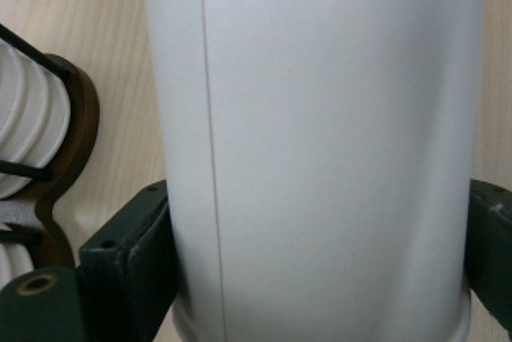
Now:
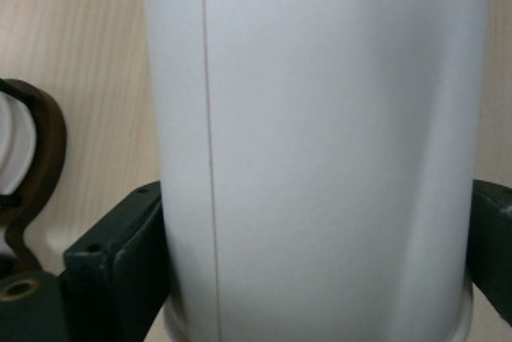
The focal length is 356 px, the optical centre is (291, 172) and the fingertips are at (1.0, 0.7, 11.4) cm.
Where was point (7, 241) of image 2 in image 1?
[37, 214]
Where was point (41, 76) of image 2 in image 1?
[77, 52]
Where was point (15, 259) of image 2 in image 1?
[44, 233]
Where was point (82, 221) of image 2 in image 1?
[111, 200]
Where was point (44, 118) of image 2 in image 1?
[79, 94]
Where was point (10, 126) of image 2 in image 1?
[47, 100]
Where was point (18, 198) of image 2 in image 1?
[50, 173]
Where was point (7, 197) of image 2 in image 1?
[39, 170]
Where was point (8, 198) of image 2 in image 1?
[41, 172]
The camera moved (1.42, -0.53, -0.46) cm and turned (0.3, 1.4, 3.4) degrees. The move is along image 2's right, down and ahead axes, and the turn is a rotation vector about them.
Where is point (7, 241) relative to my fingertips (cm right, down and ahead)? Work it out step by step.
Match in image 1: (37, 214)
Lens distortion: small
With the camera's turn undone = (37, 214) rotated by (-0.3, -1.4, -3.4) degrees = (27, 232)
Shift in x = 27 - 7 = 20 px
Pixels from centre = 27 - 291 = -264 px
Depth = (focal length * move right - pixels from centre * move ahead) / shift = (356 * 1.42 - (-264) * (-0.46)) / 20 = (505.52 - 121.44) / 20 = 384.08 / 20 = 19.2 cm
Right of the camera: about -15.5 cm
Down from the camera: about 3.8 cm
From the fingertips = (right, down, depth) - fingertips = (-15.5, 3.8, 19.2) - (1.0, 0.7, 11.4) = (-16.5, 3.1, 7.8) cm
Between the fingers? no
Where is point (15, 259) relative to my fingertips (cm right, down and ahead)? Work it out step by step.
Match in image 1: (44, 233)
Lens distortion: small
With the camera's turn undone = (44, 233) rotated by (-0.3, -1.4, -3.4) degrees = (35, 251)
Shift in x = 35 - 15 = 20 px
Pixels from centre = 35 - 291 = -256 px
Depth = (focal length * move right - pixels from centre * move ahead) / shift = (356 * 1.42 - (-256) * (-0.46)) / 20 = (505.52 - 117.76) / 20 = 387.76 / 20 = 19.4 cm
Right of the camera: about -15.2 cm
Down from the camera: about 4.8 cm
From the fingertips = (right, down, depth) - fingertips = (-15.2, 4.8, 19.4) - (1.0, 0.7, 11.4) = (-16.2, 4.1, 8.0) cm
Between the fingers? no
